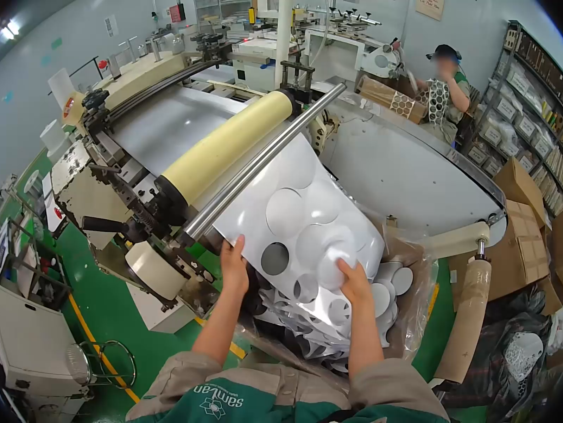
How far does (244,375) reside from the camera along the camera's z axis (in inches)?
9.70

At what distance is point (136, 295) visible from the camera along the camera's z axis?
99.0 cm

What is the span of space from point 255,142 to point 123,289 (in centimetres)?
190.8

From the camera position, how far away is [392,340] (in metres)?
0.59

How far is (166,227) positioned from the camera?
0.36m

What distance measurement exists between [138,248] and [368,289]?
503 millimetres

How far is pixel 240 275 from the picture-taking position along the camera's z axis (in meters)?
0.41

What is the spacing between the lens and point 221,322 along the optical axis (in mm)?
354

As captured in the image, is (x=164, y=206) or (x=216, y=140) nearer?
(x=164, y=206)

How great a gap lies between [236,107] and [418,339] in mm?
933

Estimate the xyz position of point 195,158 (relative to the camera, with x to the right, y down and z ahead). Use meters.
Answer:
(-0.159, -0.098, 0.374)

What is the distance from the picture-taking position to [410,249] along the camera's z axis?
702 mm

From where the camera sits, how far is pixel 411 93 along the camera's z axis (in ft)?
4.80

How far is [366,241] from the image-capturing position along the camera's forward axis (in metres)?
0.67

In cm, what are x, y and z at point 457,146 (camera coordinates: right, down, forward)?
(203.2, -74.6, 180.0)

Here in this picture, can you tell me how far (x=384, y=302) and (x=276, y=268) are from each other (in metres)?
0.41

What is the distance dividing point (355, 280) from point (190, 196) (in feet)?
1.24

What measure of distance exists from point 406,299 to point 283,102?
788 mm

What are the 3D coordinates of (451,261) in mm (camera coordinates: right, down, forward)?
(1409, 405, 1350)
